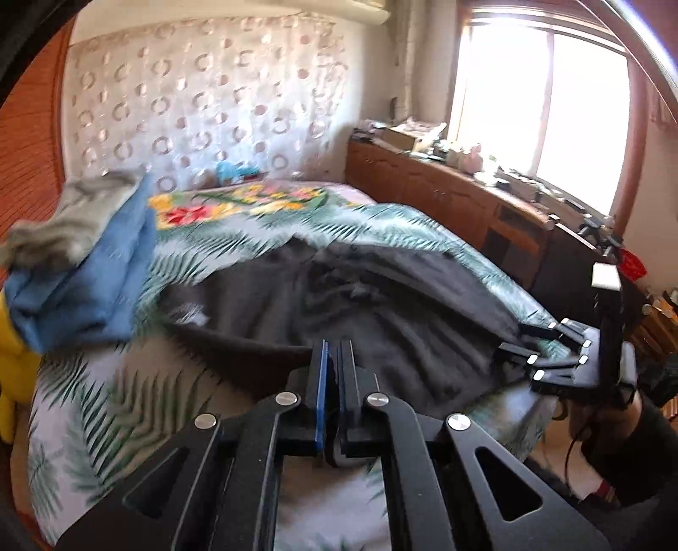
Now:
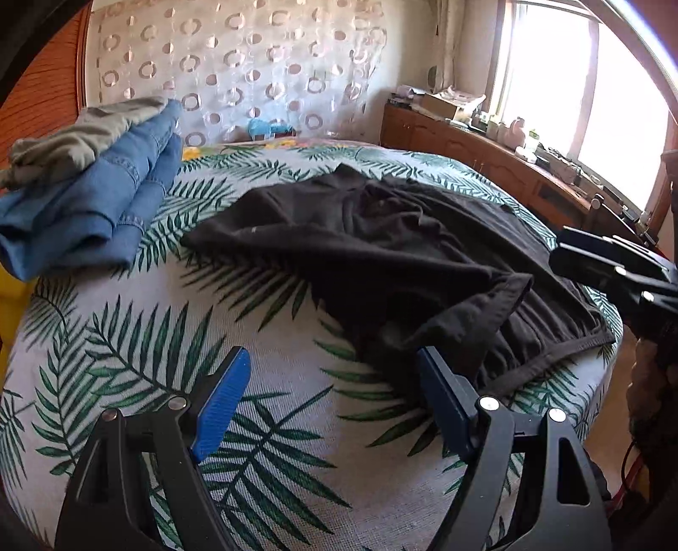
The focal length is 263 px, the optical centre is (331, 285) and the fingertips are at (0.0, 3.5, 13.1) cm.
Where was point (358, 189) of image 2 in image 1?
[307, 262]
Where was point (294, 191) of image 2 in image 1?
[252, 270]
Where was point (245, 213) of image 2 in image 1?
[211, 299]
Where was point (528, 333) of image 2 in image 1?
[447, 378]
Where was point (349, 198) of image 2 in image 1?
[299, 273]
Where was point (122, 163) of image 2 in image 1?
[112, 253]
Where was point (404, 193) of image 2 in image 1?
[345, 263]
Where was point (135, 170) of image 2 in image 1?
[122, 256]
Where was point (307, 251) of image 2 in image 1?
[261, 336]
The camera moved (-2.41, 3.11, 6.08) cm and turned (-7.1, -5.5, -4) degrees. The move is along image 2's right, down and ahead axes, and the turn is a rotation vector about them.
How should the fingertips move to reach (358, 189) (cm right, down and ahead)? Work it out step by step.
Match in image 1: (307, 262)
Lens distortion: too large to triangulate
Depth by eye ≈ 26.3 cm
Right of the camera ≈ 2.8 cm
Down from the camera ≈ -10.1 cm
Offset = (right, down, depth) - fingertips = (2.8, -10.1, 26.3) - (0.0, 3.5, 13.1) = (2.8, -13.6, 13.2) cm
Would closing now pinch that exact spot? no
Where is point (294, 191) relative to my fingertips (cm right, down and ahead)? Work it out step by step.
Match in image 1: (252, 270)
Lens distortion: too large to triangulate
Depth by eye ≈ 25.3 cm
Right of the camera ≈ -3.8 cm
Down from the camera ≈ -9.4 cm
Offset = (right, down, depth) - fingertips = (-3.8, -9.4, 25.3) - (0.0, 3.5, 13.1) = (-3.8, -12.9, 12.2) cm
Would closing now pinch that exact spot? no
